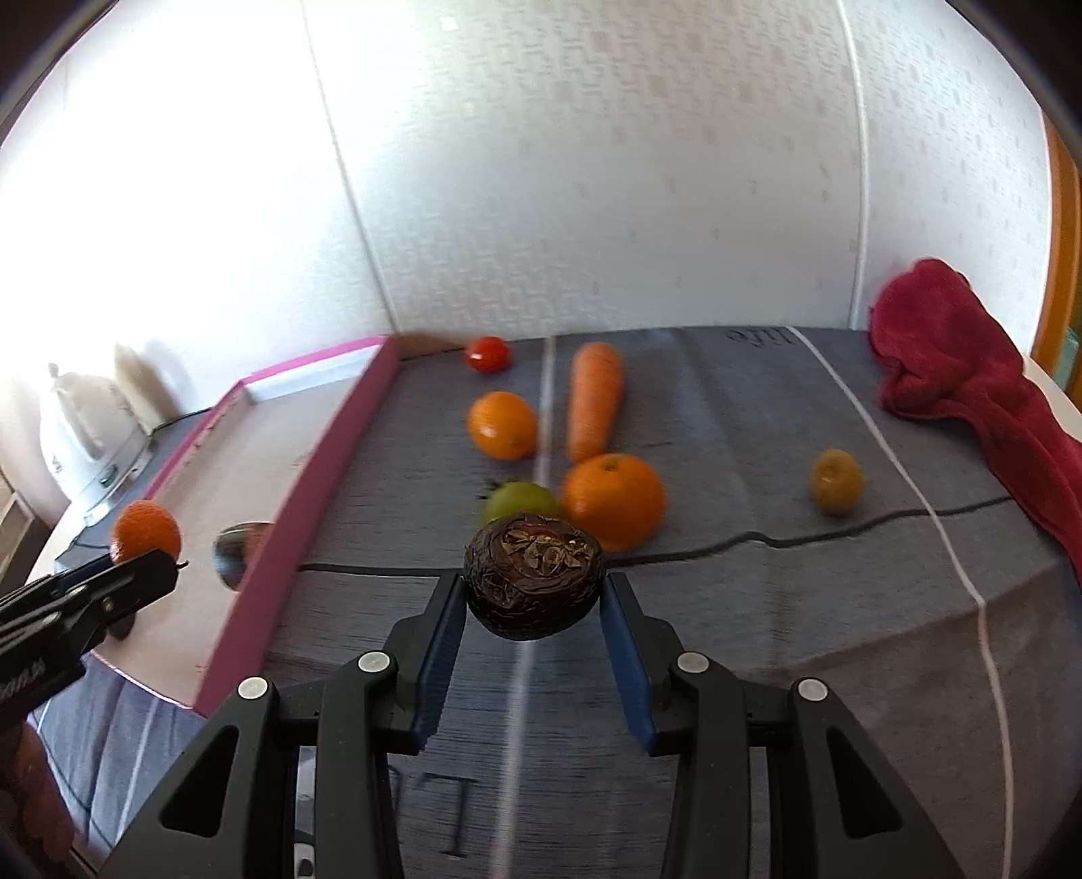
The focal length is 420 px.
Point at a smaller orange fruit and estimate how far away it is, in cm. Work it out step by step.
Pixel: (502, 426)
Edge pixels: (466, 426), (537, 426)
Apparent size = 537 − 466 = 71 px
Real size ≈ 3.6 cm
Depth = focal length × real size / apparent size = 420 × 3.6 / 71 = 21.3 cm
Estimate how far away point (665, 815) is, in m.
0.09
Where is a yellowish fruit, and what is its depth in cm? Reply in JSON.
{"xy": [837, 481], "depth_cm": 13.9}
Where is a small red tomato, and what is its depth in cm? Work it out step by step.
Pixel: (487, 352)
Edge pixels: (464, 355), (511, 355)
Apparent size = 511 − 464 = 47 px
Real size ≈ 3.2 cm
Depth = focal length × real size / apparent size = 420 × 3.2 / 47 = 28.6 cm
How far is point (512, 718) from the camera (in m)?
0.12
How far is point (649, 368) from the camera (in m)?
0.25
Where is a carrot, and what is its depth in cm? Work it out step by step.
Pixel: (594, 399)
Edge pixels: (568, 402), (619, 407)
Apparent size = √((619 − 568)² + (407 − 402)²) = 51 px
Real size ≈ 2.7 cm
Depth = focal length × real size / apparent size = 420 × 2.7 / 51 = 22.2 cm
